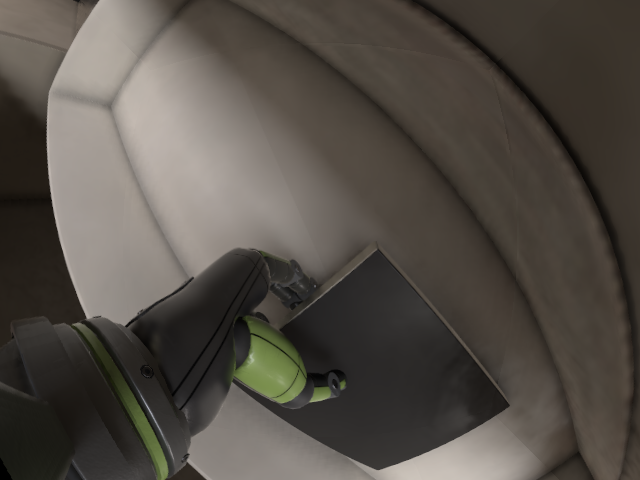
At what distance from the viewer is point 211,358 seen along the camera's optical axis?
2.70 inches

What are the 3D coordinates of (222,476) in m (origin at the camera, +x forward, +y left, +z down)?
(0.142, 0.088, 0.213)

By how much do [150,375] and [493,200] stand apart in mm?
192

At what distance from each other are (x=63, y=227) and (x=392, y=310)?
0.329m

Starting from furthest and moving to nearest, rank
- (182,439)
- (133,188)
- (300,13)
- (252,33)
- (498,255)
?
(133,188) > (252,33) > (498,255) > (300,13) > (182,439)

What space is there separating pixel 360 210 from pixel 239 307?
0.158 metres

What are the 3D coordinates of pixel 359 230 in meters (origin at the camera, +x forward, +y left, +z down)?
(0.229, -0.036, -0.009)

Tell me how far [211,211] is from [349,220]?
0.161 metres

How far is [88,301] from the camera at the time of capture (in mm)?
158

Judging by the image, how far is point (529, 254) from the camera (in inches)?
5.06

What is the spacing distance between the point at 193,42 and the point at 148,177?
22.2cm

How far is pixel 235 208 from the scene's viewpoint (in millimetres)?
264

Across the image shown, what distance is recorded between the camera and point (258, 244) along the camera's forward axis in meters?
0.260

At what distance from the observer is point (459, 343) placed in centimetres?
16.5

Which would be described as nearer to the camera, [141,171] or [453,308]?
[453,308]

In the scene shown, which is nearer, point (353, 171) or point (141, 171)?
point (353, 171)

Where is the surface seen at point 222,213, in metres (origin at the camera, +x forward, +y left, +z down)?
(0.270, 0.111, -0.030)

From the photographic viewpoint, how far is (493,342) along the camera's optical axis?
20.0 centimetres

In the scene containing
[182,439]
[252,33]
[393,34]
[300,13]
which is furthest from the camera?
[252,33]

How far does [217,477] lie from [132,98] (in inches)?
21.94

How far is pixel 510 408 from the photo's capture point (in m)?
0.194

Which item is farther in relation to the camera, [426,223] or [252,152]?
[252,152]

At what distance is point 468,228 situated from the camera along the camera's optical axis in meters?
0.200
